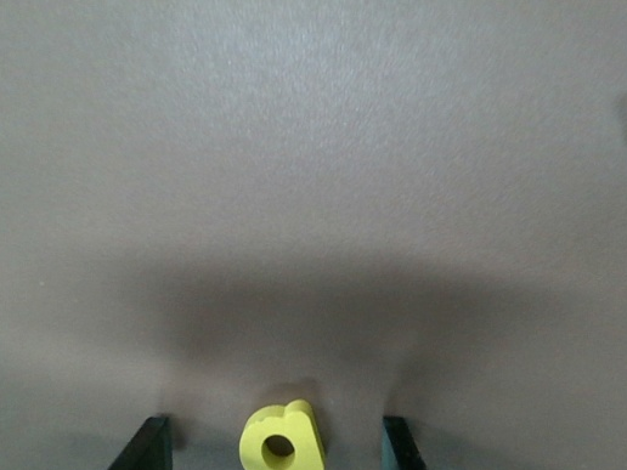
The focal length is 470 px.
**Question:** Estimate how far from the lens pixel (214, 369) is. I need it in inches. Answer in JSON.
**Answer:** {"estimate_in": 5.8}

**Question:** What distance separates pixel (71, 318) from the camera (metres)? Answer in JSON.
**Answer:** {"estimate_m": 0.146}

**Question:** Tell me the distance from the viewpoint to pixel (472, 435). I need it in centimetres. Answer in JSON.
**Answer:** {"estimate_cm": 14.8}

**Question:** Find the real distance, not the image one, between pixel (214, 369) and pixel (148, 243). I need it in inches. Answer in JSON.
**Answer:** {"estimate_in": 1.8}

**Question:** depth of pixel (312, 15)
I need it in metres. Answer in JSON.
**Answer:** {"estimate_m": 0.135}

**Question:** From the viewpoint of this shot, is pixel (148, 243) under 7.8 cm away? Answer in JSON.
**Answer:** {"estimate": false}

